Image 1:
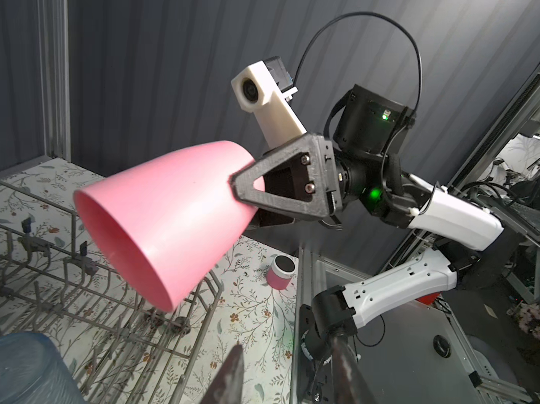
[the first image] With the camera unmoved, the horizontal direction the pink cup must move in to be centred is right.
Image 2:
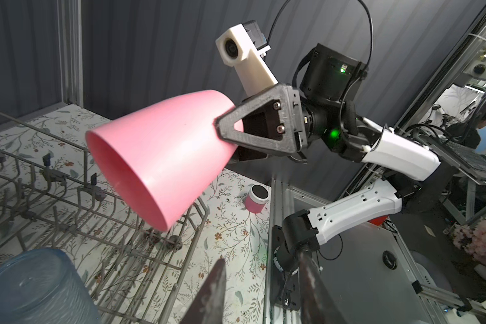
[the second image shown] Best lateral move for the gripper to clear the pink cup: right.
